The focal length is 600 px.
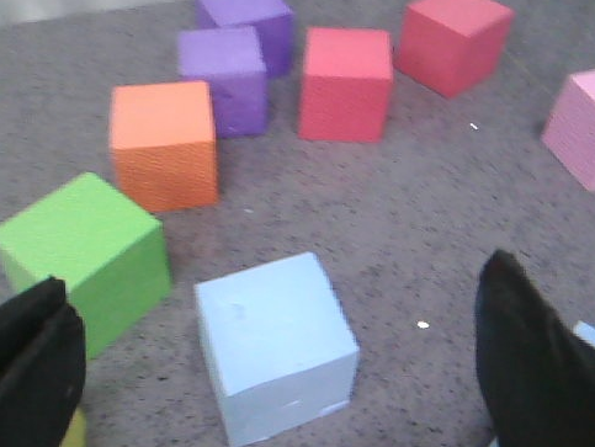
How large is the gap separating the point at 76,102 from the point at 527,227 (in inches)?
13.49

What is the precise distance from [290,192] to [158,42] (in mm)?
217

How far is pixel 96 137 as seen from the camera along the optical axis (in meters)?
0.44

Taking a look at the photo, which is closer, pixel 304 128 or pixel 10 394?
pixel 10 394

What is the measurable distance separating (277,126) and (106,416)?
239 millimetres

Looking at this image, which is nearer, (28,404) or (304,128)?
(28,404)

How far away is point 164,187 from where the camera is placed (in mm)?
377

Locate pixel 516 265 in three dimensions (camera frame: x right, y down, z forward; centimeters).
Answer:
(3.5, 0.7, 9.8)

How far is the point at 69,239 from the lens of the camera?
300 mm

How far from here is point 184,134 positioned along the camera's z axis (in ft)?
1.17

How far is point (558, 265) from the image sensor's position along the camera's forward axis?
1.229 ft

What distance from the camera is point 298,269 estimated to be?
0.30 metres

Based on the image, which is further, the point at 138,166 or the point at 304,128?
the point at 304,128

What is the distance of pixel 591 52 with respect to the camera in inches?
21.01

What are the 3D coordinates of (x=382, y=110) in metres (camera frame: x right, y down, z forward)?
(0.060, -0.080, 0.422)

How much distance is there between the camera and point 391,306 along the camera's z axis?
1.158ft

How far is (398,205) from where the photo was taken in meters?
0.41

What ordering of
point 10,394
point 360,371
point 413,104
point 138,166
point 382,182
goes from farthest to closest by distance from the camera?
point 413,104
point 382,182
point 138,166
point 360,371
point 10,394

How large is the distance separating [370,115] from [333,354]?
0.693ft

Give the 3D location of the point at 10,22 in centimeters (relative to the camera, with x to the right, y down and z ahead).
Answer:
(-26.1, -18.2, 54.3)

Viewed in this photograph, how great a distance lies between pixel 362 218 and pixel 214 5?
204 mm

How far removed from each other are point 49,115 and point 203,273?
0.646 ft

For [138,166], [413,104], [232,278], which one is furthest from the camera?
[413,104]
